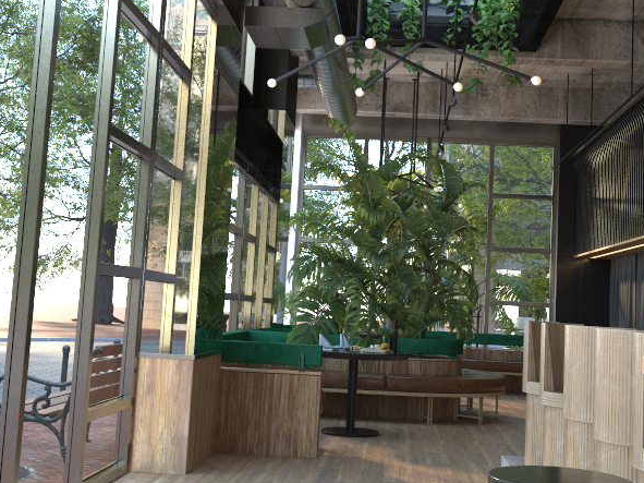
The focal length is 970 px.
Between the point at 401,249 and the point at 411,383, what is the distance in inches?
59.7

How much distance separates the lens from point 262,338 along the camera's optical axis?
1045 centimetres

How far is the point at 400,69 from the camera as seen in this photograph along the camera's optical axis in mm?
13298

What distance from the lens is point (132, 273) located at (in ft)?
20.9

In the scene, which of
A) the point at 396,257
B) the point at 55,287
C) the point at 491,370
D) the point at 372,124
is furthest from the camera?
the point at 372,124

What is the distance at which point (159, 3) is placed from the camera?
6.70 metres

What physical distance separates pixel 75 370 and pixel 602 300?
10.3 meters

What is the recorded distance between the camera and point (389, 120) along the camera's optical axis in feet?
48.6

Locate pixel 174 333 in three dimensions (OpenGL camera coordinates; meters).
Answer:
(-0.99, -0.61, -6.60)

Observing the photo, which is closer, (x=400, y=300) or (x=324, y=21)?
(x=324, y=21)

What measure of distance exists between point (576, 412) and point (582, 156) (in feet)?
30.6

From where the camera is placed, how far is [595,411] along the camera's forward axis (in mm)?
4236

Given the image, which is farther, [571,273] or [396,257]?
[571,273]

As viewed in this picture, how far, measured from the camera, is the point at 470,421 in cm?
1034

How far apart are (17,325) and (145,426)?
212 centimetres

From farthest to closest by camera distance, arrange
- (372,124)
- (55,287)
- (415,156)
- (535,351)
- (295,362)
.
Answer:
(372,124) → (415,156) → (295,362) → (535,351) → (55,287)

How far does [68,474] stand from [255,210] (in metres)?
5.42

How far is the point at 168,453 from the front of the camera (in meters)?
6.55

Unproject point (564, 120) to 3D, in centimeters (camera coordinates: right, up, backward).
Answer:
(352, 175, -1383)

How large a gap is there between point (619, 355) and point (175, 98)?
3773 millimetres

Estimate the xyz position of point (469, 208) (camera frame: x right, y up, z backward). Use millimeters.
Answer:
(2251, 502, -14711)

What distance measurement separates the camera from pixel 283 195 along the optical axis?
11.0m

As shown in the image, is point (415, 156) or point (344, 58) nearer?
point (344, 58)
